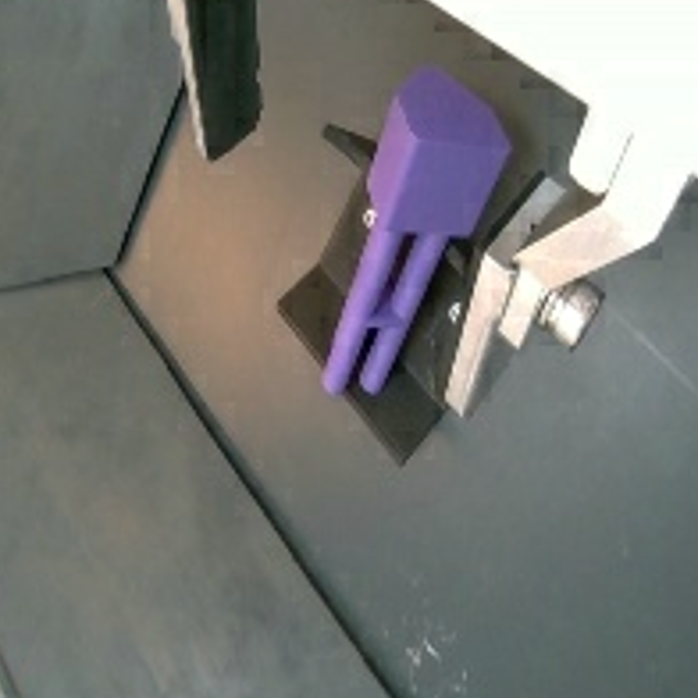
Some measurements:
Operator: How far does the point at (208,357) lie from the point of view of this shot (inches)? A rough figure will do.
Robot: 18 in
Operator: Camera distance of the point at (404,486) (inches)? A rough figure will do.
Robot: 16 in
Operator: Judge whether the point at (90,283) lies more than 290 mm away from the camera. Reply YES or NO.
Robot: YES
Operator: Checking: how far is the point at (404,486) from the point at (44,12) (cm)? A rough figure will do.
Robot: 38 cm
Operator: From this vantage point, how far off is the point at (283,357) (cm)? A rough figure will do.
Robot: 43 cm
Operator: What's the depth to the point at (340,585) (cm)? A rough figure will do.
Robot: 43 cm
